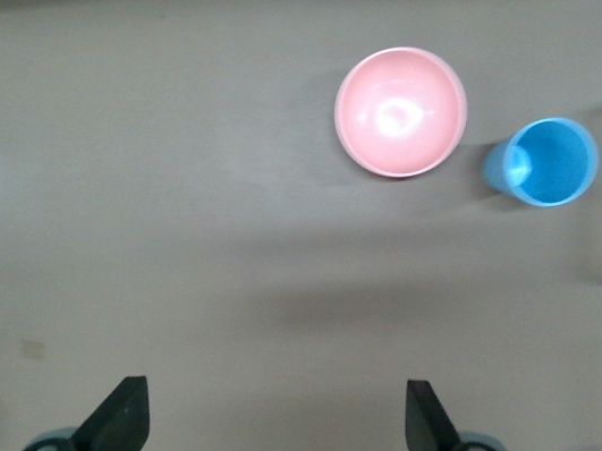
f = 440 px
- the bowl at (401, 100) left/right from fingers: Right by 120mm.
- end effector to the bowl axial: 360mm.
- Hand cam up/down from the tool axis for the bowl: Up.
